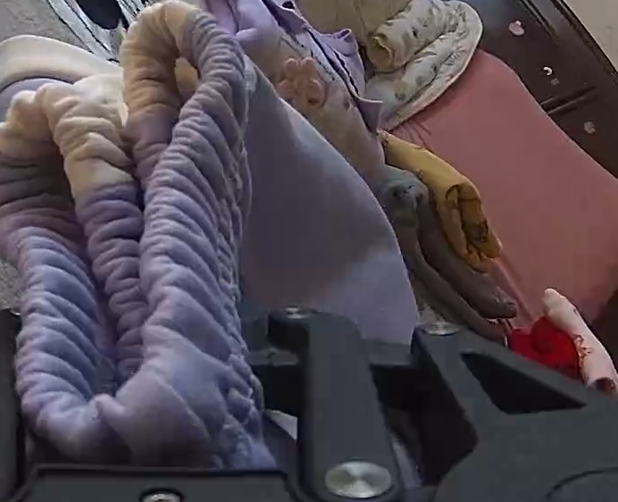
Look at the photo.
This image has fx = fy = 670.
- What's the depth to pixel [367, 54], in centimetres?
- 115.8 centimetres.
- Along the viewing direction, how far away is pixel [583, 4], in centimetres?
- 130.1 centimetres.
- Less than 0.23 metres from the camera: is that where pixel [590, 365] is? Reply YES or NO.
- NO.
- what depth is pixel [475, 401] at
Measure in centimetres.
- 8.3 centimetres.
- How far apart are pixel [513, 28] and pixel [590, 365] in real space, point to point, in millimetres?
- 963 millimetres.
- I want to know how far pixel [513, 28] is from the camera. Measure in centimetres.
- 129.7 centimetres.
